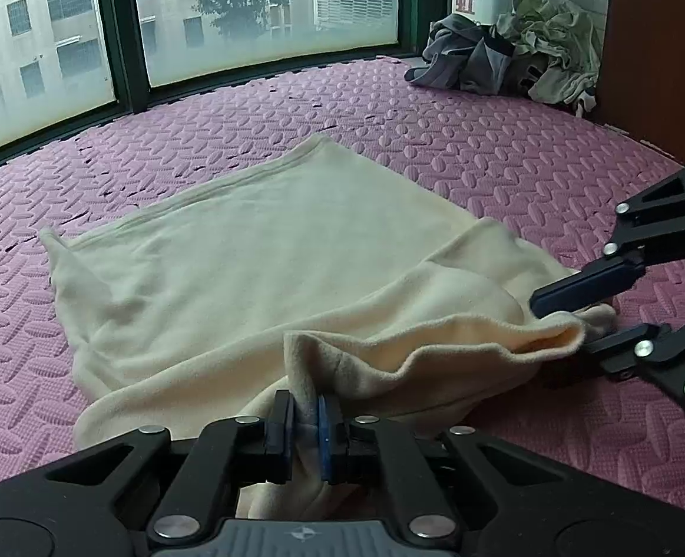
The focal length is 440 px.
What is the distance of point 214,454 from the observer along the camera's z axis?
8.3cm

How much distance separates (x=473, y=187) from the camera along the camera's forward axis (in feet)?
1.200

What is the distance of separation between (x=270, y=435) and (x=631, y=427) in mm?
184

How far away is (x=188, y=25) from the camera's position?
59.8 cm

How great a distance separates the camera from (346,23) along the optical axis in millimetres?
783

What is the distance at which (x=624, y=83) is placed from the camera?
49.3cm

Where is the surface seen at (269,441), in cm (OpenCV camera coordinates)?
(-1.8, 4.1, 10.5)

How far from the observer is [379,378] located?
15.7cm

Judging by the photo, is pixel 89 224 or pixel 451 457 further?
pixel 89 224

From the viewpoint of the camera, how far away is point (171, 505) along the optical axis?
6.1 centimetres

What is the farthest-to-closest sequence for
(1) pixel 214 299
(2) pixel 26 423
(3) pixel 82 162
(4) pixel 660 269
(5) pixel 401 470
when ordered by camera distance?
(3) pixel 82 162
(4) pixel 660 269
(1) pixel 214 299
(2) pixel 26 423
(5) pixel 401 470

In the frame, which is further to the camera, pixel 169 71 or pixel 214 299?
pixel 169 71

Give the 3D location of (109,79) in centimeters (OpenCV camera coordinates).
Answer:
(-35.8, -31.9, 56.6)

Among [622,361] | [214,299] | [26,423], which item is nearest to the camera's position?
[622,361]

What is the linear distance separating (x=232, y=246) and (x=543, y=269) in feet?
0.661

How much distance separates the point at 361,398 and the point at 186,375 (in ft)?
0.254

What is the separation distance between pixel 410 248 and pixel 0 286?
31.1 cm

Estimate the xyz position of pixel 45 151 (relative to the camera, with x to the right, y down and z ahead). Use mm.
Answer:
(-395, -177, 473)

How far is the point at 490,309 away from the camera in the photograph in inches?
7.73

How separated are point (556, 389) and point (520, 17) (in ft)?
2.304

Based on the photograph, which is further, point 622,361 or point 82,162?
point 82,162

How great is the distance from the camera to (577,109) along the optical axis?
56.0 cm

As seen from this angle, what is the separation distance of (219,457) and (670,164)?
2.068ft
